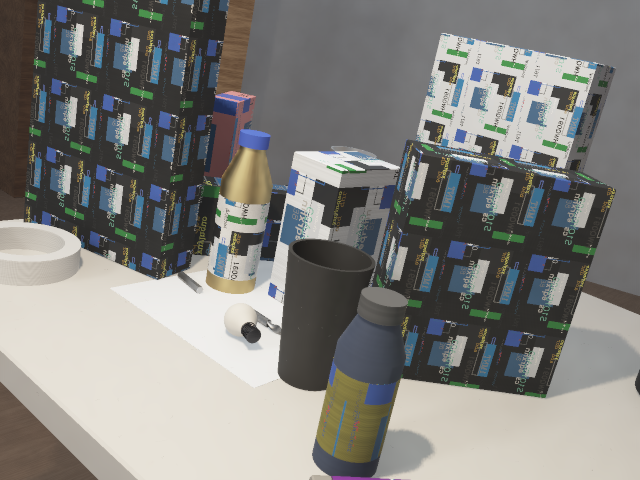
**Please give distance of the bottle located at <362, 387> from the cup located at <318, 307>.
Options: 101 millimetres | 422 millimetres | 861 millimetres | 207 millimetres**
101 millimetres

**the box located at <488, 264>, width
Options: 110 millimetres | 174 millimetres**
174 millimetres

**hey which is further back, the box located at <488, 264> or the bottle located at <362, 387>
Options: the box | the bottle**
the box

